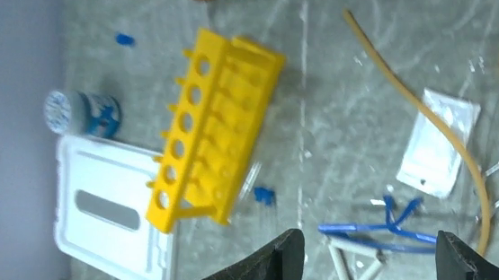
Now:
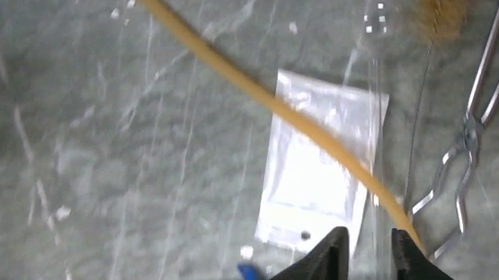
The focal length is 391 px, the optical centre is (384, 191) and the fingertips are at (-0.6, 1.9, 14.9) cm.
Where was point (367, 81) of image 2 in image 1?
[470, 98]
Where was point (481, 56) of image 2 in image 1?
out of view
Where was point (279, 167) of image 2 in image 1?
[416, 141]
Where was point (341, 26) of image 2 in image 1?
[461, 69]
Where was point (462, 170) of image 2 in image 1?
out of view
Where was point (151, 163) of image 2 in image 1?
[354, 133]
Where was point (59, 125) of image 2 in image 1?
[318, 110]
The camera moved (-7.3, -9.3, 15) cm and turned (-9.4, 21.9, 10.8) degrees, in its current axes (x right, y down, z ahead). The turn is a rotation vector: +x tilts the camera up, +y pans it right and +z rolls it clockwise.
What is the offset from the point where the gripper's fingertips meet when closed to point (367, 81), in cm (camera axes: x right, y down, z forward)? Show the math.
In image 1: (470, 98)
Lens distortion: small
With the camera's turn undone = (470, 98) rotated by (9.4, -21.9, -10.8) degrees = (293, 26)
Parallax in x = 293 − 367 = -74 px
Pixels from centre = 293 − 384 = -91 px
Depth = (focal length × move right − pixels from centre × move ahead) ÷ parallax = (391 × (-7.3) − (-91) × 15) ÷ (-74) = (-2854.3 − (-1365)) ÷ (-74) = -1489.3 ÷ (-74) = 20.1 cm
Right of the camera = (x − centre x) × depth ÷ focal length = (367 − 384) × 20.1 ÷ 391 = -0.9 cm
Down from the camera = (y − centre y) × depth ÷ focal length = (81 − 191) × 20.1 ÷ 391 = -5.7 cm
Offset = (right, down, depth) − fingertips = (-0.9, -5.7, 20.1) − (-0.6, 1.9, 14.9) = (-0.3, -7.6, 5.2) cm
Between the fingers? no
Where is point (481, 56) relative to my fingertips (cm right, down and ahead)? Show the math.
In image 1: out of view, so can't triangulate
Depth ≈ 20.2 cm
Right of the camera = (x − centre x) × depth ÷ focal length = (481 − 384) × 20.2 ÷ 391 = 5.0 cm
Down from the camera = (y − centre y) × depth ÷ focal length = (56 − 191) × 20.2 ÷ 391 = -7.0 cm
Offset = (right, down, depth) − fingertips = (5.0, -7.0, 20.2) − (-0.6, 1.9, 14.9) = (5.6, -8.9, 5.3) cm
Between the fingers? no
